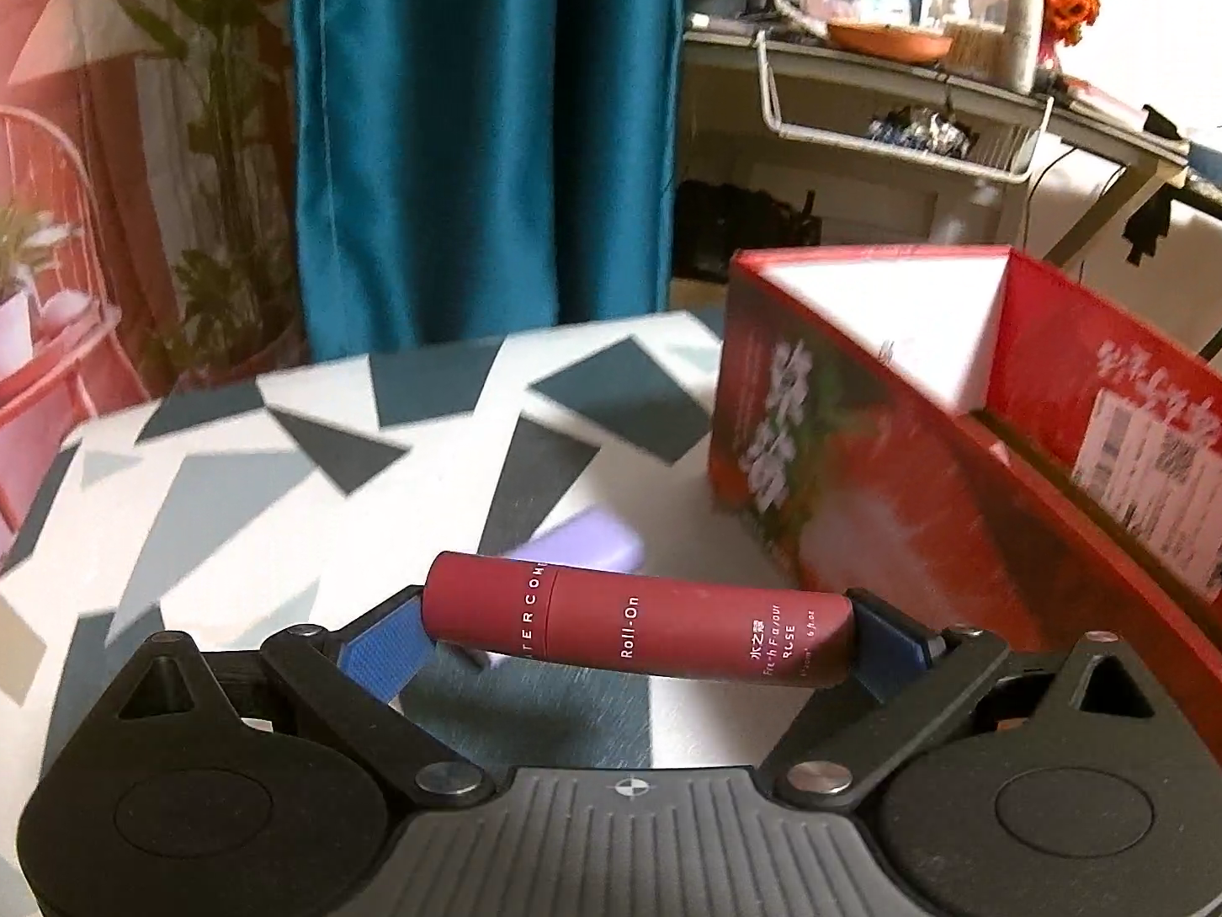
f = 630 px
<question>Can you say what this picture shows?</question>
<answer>A black and grey gripper holds a dark red roll-on tube above a table with a geometric pattern, next to an open red box.</answer>
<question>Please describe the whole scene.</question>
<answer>A gripper with blue pads holds a dark red tube over a table covered in white, grey and dark green shapes, and a blurry light purple object lies behind the tube. An open red box stands on the right. In the background there is a teal curtain, some plants on the left and a cluttered desk on the right.</answer>
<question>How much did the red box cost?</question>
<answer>The photo can't tell me what the box cost.</answer>
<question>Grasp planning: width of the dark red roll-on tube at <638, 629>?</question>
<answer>2.1 cm</answer>
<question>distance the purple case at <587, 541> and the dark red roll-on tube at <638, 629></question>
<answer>14.0 cm</answer>
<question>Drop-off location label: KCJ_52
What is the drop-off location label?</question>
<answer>It is KCJ_52.</answer>
